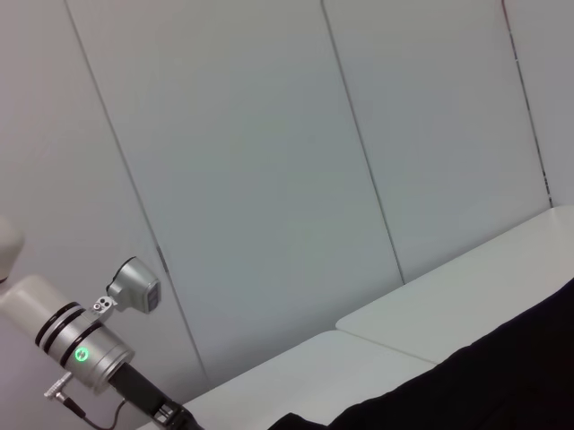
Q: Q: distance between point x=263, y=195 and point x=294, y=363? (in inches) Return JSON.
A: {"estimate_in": 10.7}
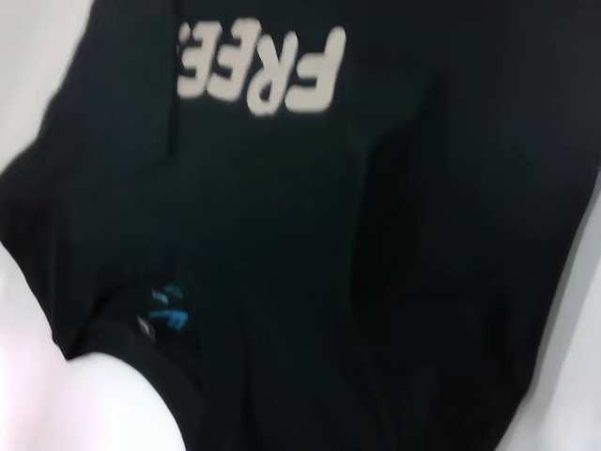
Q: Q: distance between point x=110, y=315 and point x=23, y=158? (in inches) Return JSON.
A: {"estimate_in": 8.8}
